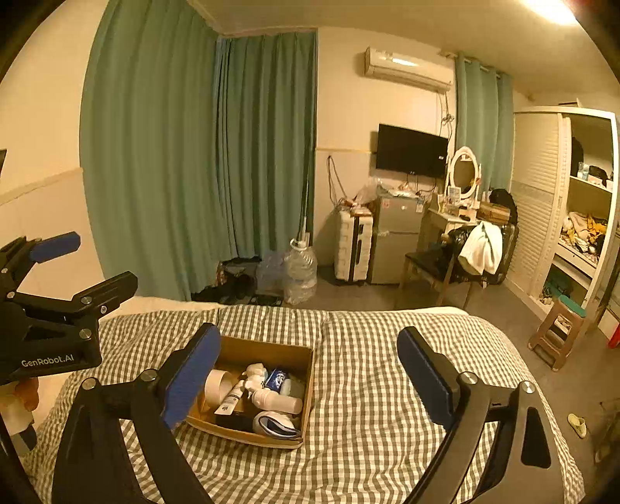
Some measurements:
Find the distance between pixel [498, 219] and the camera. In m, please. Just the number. 1.75
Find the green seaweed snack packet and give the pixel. not in view
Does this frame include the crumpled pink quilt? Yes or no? no
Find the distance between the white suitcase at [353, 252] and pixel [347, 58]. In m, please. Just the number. 1.79
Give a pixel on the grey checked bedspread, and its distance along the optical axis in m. [372, 388], 0.45 metres
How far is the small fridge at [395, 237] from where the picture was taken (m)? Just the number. 1.96
